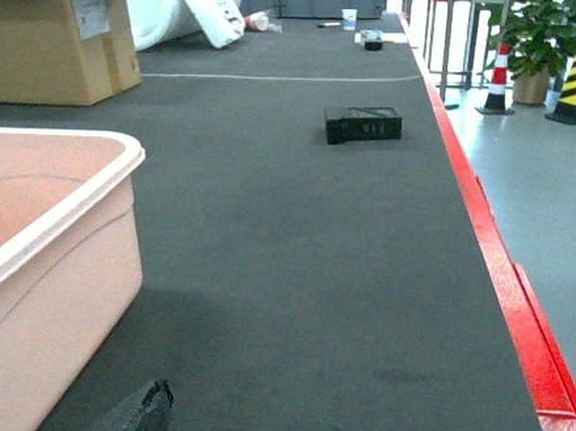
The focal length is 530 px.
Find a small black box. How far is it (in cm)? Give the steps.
Location: (345, 122)
Edges: (326, 125), (400, 125)
Size in pixels = 400 - 326 = 74 px
Actual size ≈ 13.5 cm
Distance = focal length × actual size / size in pixels = 530 × 13.5 / 74 = 96.7 cm
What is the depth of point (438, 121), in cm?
106.9
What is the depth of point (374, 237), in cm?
62.5
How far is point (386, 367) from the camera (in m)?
0.423
